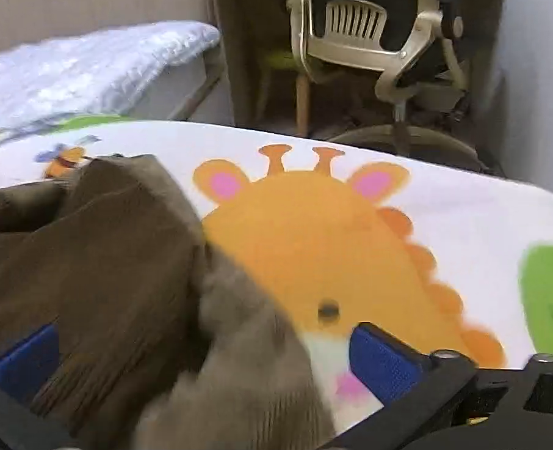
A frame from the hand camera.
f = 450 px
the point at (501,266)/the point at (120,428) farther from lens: point at (501,266)
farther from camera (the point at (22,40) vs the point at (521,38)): point at (22,40)
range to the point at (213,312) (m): 0.202
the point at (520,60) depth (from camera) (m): 1.104
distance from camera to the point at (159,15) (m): 1.211
